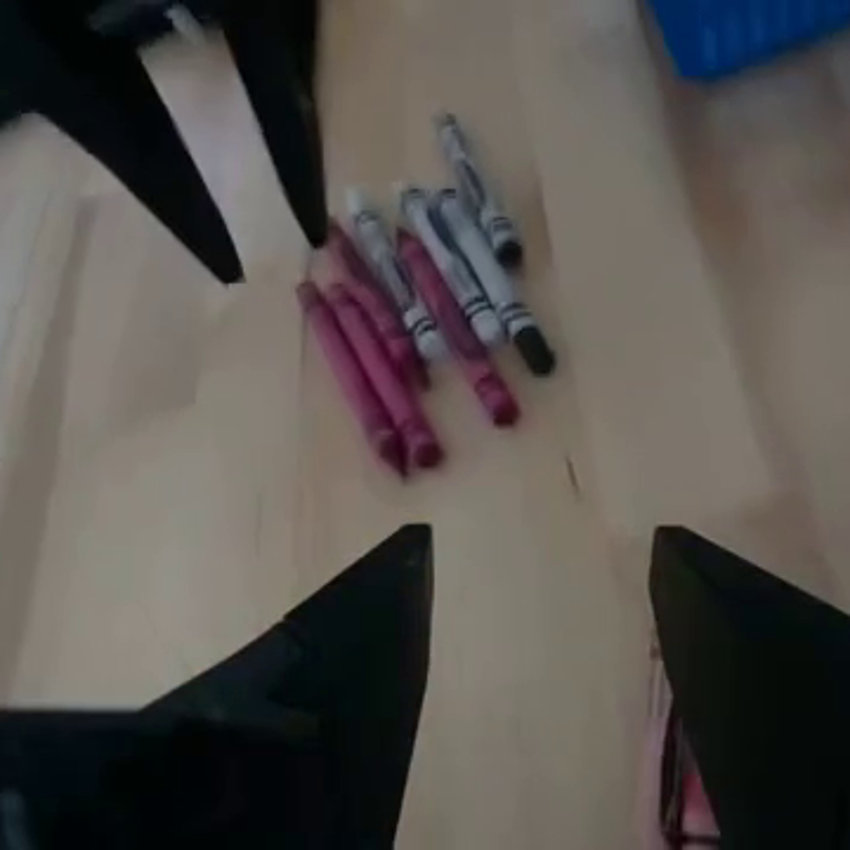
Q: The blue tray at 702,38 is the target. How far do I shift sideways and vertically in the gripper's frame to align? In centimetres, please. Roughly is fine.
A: The gripper should go 5 centimeters right and 9 centimeters up.
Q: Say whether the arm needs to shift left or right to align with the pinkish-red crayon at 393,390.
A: I'm going with left.
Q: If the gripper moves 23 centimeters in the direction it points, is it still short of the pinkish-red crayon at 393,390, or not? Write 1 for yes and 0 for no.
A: 0
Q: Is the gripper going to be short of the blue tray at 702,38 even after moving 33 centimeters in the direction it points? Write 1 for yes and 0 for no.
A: 0
